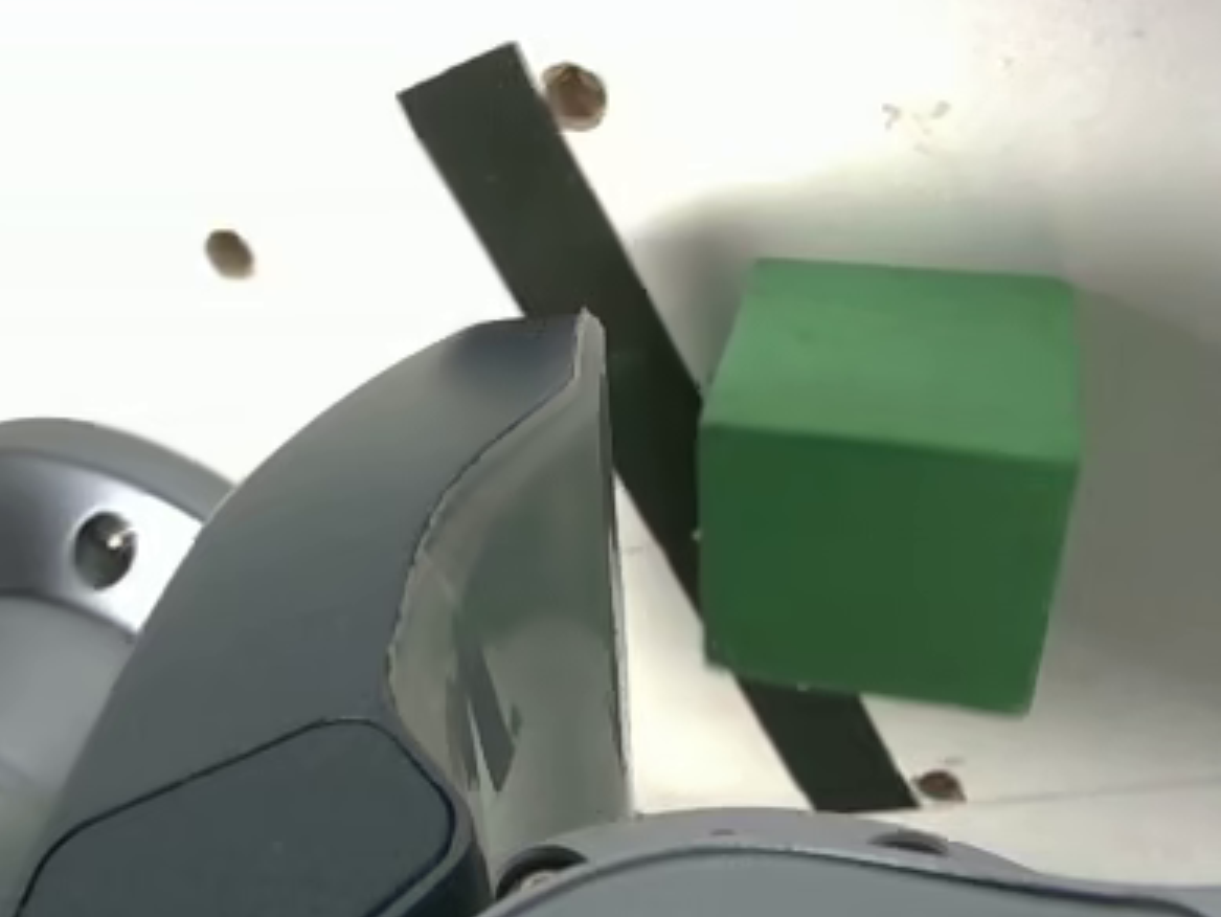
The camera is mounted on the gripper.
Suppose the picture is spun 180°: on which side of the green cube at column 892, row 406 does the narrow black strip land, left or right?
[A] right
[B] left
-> A
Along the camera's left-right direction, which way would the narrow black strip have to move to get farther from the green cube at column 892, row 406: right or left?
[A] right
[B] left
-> B
